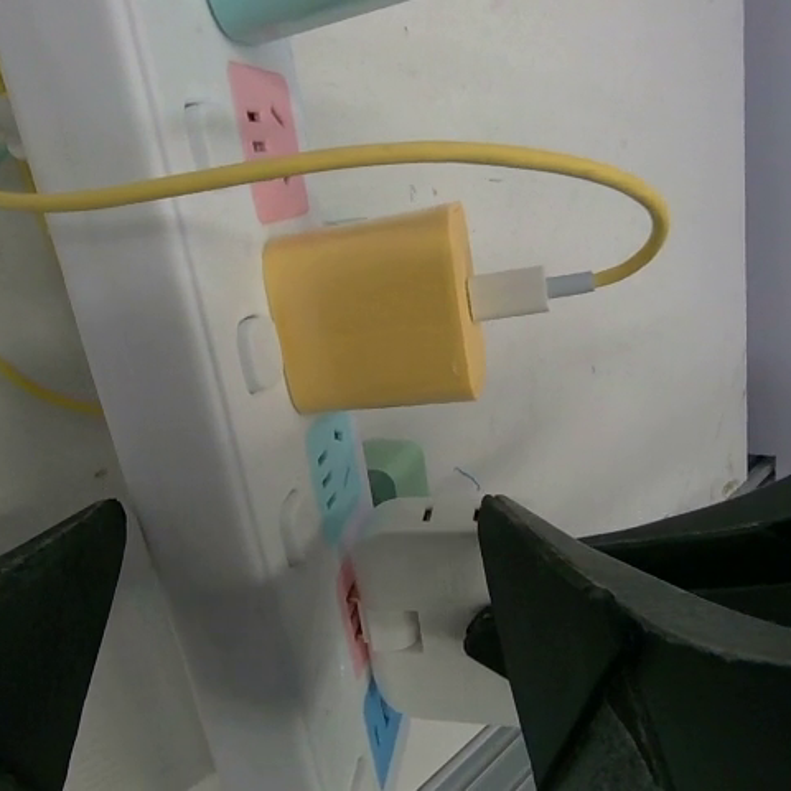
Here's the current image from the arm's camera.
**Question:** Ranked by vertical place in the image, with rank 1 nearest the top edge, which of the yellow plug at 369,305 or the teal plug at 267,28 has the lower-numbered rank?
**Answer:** the teal plug

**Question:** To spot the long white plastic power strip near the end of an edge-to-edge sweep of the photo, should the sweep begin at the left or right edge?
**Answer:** right

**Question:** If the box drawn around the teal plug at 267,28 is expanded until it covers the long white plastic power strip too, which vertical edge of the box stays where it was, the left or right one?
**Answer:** right

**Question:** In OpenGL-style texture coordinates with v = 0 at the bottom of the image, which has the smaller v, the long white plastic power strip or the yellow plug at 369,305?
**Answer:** the yellow plug

